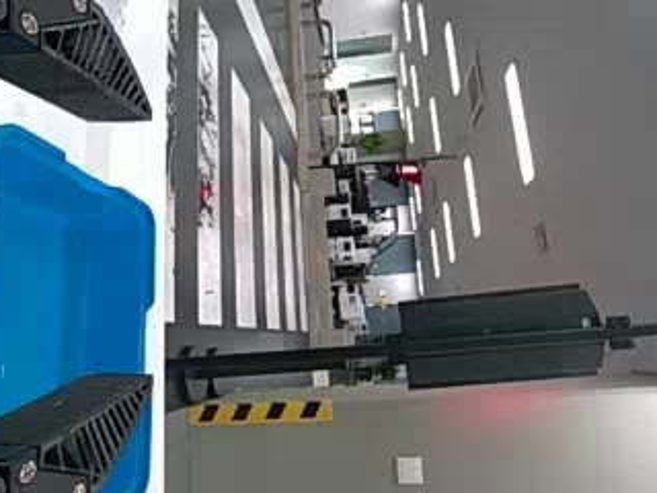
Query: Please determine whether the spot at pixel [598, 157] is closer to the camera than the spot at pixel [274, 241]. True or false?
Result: True.
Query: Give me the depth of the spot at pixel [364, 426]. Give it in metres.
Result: About 2.31 m from the camera.
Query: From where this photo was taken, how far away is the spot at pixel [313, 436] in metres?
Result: 2.33 m, roughly.
